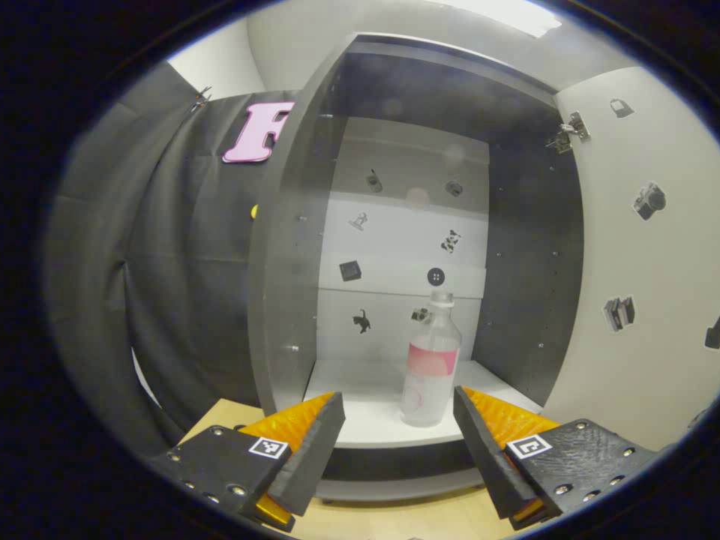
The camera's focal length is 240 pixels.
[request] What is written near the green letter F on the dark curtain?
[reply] The letter F is pink, not green, and I see no writing near it.
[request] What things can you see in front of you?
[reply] I can see a bottle in a dark-sided cabinet, black-and-white picture cutouts, a black curtain and a pink letter F.
[request] Figure out whether the point seen at (370, 401) or the bottle seen at (430, 371) is nearer the camera.
[reply] The bottle
[request] How far from the camera would you say point (522, 341) is, in cm?
[reply] 33.9cm
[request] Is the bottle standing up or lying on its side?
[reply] The bottle is standing upright.
[request] quick q: point (447, 250) under 110cm from the cam?
[reply] Yes
[request] If I'm looking through this camera, how far away is point (529, 122), in cm?
[reply] 31.3cm
